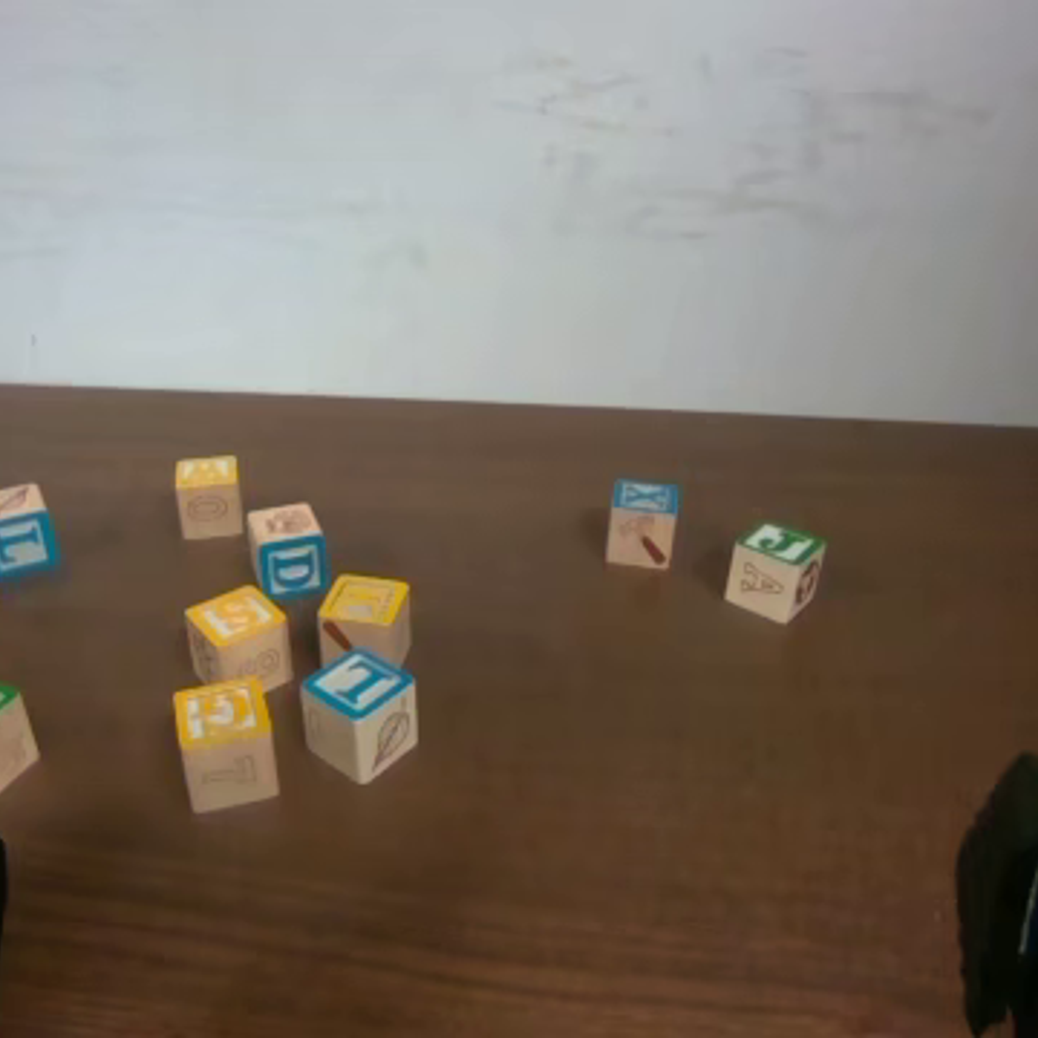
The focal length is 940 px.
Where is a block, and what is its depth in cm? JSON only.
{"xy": [361, 693], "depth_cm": 32.8}
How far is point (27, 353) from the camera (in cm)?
65.0
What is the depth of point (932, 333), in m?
0.574
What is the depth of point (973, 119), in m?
0.513
